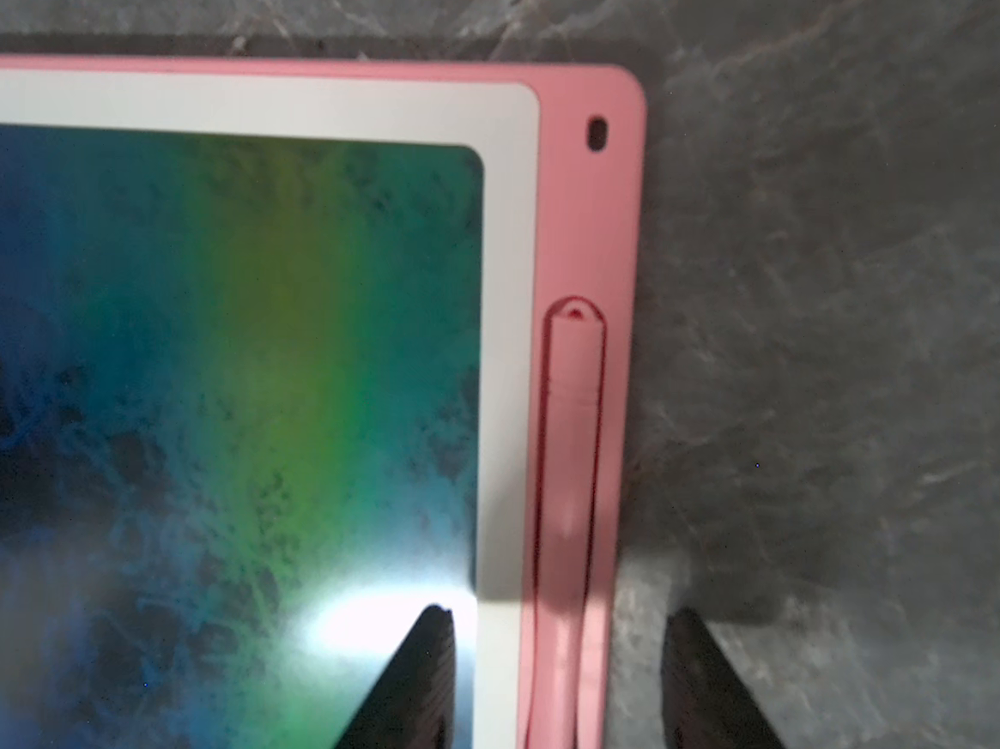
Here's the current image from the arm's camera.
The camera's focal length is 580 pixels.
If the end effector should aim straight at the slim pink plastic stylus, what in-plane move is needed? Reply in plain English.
Aligning the claw with the slim pink plastic stylus in the gripper's frame takes 0.0 cm left and 4.2 cm up.
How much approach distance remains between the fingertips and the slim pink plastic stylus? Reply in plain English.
Depth-wise, along the approach, the slim pink plastic stylus lies in front of the fingers by 1.8 cm.
